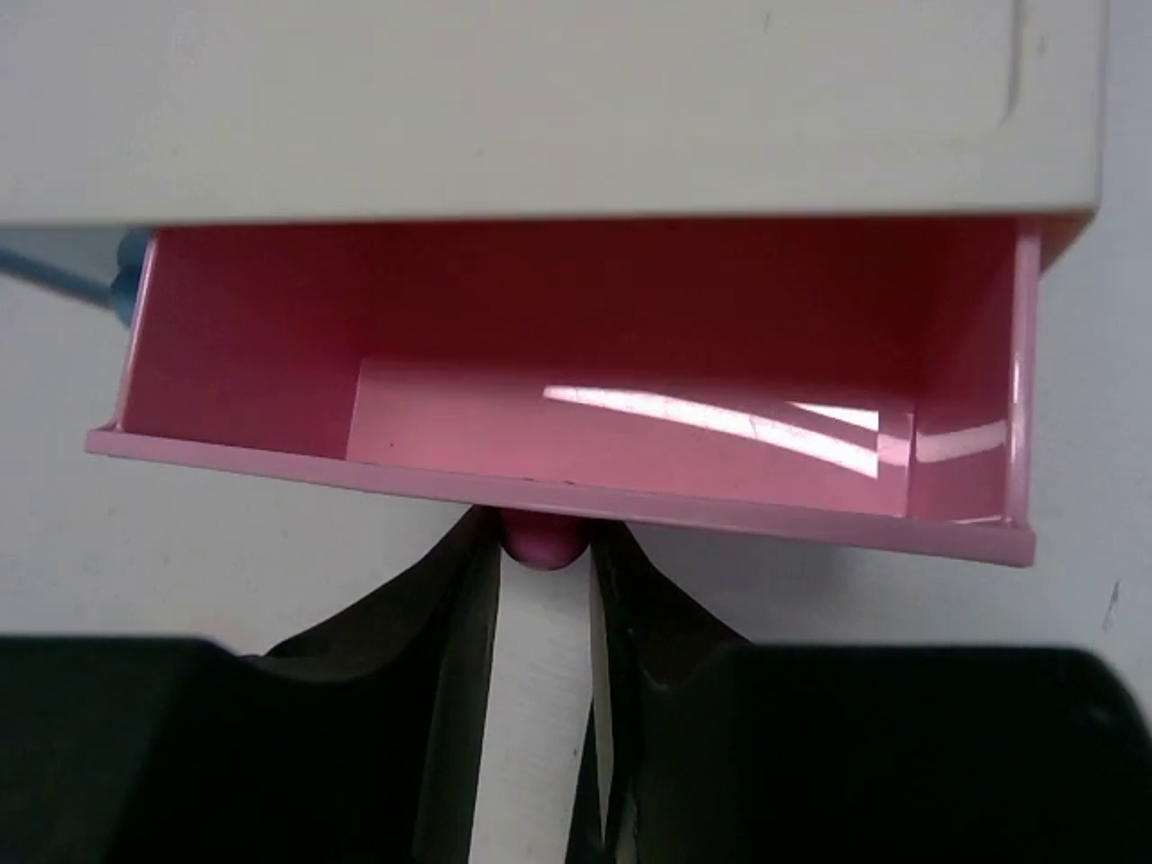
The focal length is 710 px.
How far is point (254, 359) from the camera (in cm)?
13.9
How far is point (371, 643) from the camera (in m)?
0.08
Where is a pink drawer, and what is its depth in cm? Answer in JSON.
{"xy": [810, 378], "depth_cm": 14.2}
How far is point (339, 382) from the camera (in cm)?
16.1
